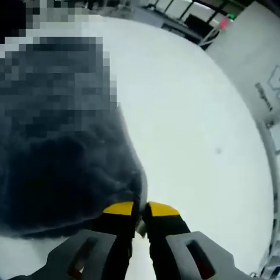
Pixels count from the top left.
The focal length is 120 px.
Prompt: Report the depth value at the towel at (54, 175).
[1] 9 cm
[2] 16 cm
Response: 1

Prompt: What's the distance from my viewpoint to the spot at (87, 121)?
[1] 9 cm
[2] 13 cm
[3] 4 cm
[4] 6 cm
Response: 2

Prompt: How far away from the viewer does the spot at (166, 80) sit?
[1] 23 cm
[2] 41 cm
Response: 1

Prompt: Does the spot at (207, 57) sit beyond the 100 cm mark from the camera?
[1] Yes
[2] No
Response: 2

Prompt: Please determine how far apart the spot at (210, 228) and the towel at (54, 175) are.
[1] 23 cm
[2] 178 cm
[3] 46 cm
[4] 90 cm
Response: 1

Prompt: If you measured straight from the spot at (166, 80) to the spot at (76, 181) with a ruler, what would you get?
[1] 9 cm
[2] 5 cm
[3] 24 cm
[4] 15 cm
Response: 3

